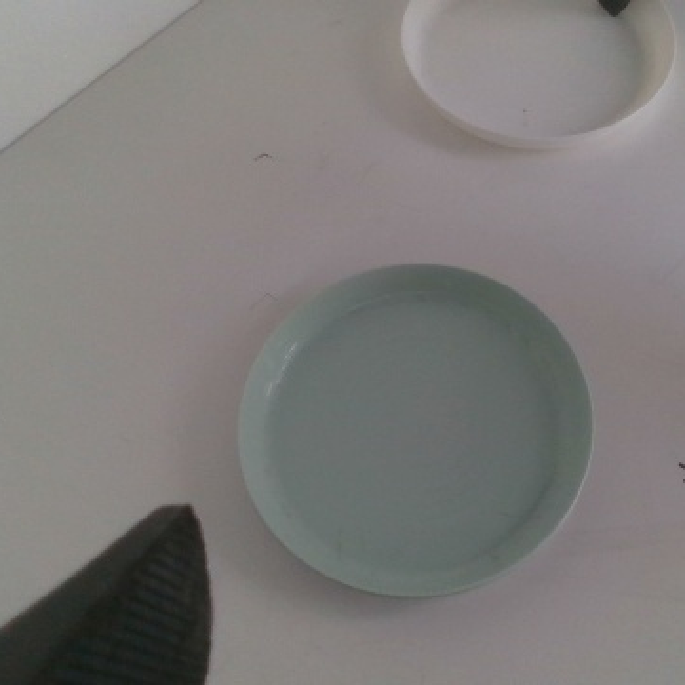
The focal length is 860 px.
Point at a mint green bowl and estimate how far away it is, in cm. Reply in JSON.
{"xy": [415, 408], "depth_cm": 48.8}
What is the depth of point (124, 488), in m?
0.47
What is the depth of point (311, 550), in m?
0.43
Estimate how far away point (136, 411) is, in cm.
49.4
